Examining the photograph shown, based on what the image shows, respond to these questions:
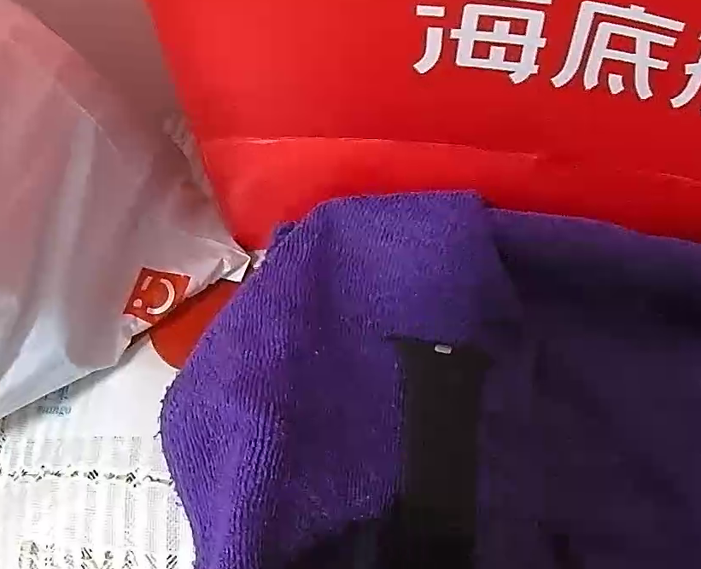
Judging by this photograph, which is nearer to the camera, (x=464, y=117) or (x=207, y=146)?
(x=464, y=117)

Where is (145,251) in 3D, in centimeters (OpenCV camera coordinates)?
(-7.2, -1.4, 17.6)

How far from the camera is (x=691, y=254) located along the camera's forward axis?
0.457ft

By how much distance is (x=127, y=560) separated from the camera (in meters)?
0.134

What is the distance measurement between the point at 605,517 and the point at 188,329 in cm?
14.7

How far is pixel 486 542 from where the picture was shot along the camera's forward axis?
0.124 m

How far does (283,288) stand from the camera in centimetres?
13.7

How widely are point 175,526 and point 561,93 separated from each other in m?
0.161

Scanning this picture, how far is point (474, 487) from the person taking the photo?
0.437 ft

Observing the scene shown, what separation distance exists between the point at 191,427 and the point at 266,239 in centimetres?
8.1

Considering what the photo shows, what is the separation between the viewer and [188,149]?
18.3 centimetres

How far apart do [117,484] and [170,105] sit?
121mm

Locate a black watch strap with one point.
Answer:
(435, 492)

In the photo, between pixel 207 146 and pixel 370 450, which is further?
pixel 207 146

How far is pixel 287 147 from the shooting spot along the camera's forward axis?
152mm

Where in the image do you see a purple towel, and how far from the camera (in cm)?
[674,408], 14.0 cm

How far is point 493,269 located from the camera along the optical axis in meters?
0.146

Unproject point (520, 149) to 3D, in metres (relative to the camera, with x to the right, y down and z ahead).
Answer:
(0.046, -0.040, 0.139)
